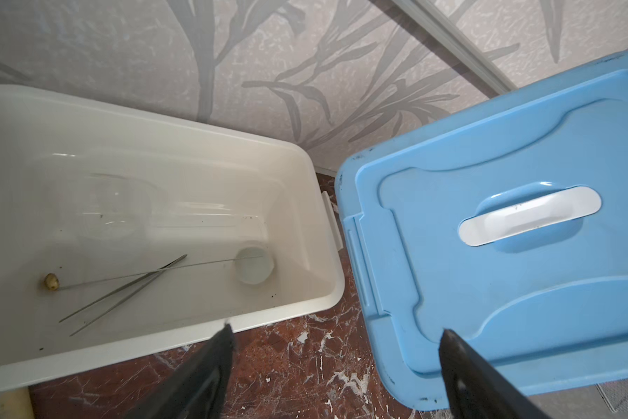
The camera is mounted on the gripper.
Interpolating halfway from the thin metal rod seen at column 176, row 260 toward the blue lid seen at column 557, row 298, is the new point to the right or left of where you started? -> Right
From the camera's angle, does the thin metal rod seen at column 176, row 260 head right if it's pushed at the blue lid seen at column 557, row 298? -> Yes
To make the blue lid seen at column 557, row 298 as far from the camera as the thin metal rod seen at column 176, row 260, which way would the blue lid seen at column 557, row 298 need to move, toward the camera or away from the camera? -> Away from the camera
